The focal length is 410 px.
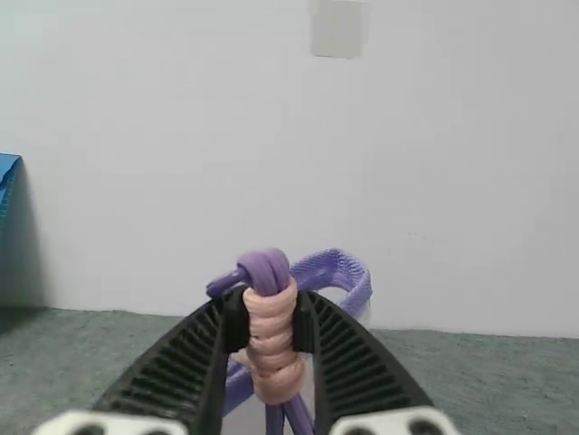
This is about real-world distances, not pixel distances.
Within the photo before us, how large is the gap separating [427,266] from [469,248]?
2.16 inches

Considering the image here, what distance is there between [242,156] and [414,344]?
1.027 ft

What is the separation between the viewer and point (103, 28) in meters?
0.483

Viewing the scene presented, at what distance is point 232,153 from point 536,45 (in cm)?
35.7

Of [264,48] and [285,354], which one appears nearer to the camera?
[285,354]

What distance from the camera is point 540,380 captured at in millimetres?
438

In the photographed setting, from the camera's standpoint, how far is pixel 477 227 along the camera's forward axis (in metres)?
0.493

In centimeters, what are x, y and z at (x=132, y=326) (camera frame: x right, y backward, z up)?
(-22.2, -54.7, -14.5)

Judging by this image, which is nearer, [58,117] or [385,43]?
[385,43]

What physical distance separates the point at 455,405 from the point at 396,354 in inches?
3.58

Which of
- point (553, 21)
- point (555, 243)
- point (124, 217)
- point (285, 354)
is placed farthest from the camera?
point (124, 217)

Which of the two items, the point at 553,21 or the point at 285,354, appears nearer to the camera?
the point at 285,354

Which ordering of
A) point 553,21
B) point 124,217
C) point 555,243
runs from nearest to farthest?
point 553,21
point 555,243
point 124,217

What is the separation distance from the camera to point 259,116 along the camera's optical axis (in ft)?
1.597

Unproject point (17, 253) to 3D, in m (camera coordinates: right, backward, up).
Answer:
(-0.399, -0.581, -0.050)

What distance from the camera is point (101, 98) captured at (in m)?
0.505

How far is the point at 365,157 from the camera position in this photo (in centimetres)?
48.5

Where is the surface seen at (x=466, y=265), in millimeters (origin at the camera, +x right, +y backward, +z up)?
(208, -507, -58)

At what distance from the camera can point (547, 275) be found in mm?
498

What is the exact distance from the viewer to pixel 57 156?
1.749 ft

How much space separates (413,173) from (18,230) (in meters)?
0.539

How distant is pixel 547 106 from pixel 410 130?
14.7 cm

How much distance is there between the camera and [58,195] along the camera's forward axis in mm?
548
